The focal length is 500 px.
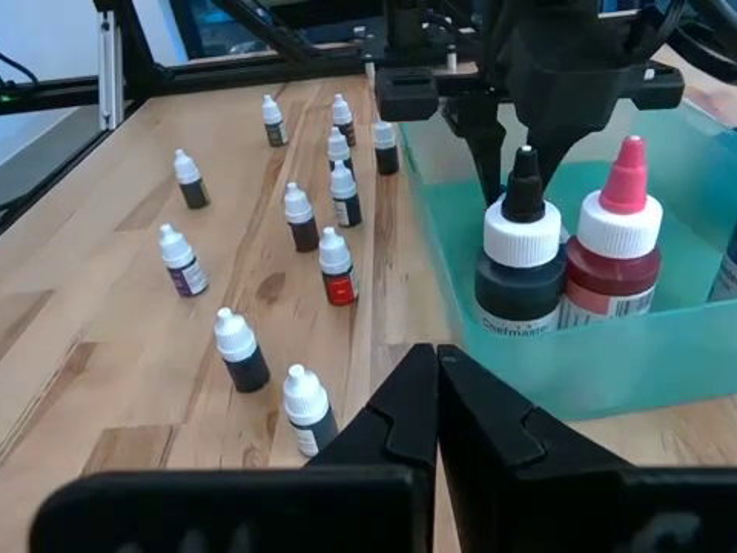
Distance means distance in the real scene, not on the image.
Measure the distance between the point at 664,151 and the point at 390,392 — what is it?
33.5cm

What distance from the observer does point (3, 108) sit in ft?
2.332

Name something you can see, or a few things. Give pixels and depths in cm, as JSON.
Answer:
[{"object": "teal tray", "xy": [691, 338], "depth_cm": 18.3}]

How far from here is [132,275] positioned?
35.4 centimetres

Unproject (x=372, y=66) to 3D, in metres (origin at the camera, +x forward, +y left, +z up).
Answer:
(0.645, -0.005, 0.270)

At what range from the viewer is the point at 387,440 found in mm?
63

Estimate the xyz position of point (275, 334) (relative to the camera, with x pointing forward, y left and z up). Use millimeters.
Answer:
(287, 53, -33)

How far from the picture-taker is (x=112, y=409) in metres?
0.259

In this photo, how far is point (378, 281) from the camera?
1.025 ft

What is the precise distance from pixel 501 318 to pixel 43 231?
1.296ft

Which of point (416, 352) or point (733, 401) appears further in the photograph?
point (733, 401)

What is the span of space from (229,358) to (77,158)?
1.388 feet

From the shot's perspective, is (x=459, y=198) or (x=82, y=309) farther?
(x=459, y=198)

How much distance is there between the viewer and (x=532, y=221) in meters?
0.181

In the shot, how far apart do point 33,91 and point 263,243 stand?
575 mm

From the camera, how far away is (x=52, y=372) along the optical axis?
28.7cm

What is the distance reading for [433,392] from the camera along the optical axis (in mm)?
79

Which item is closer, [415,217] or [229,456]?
[229,456]
